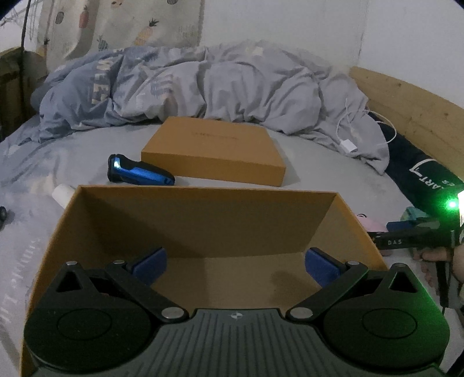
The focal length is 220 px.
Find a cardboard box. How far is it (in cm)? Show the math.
Location: (189, 147)
Opposite edges: (147, 142), (281, 157)
Size in pixels = sqrt((281 - 147)**2 + (157 - 142)**2) = 135 px
Physical size ~ 28.8 cm
Distance from the camera = focal length * physical size / size in pixels = 220 * 28.8 / 135 = 46.9 cm
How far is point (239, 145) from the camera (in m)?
0.476
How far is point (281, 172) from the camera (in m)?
0.434
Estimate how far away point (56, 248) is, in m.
0.120
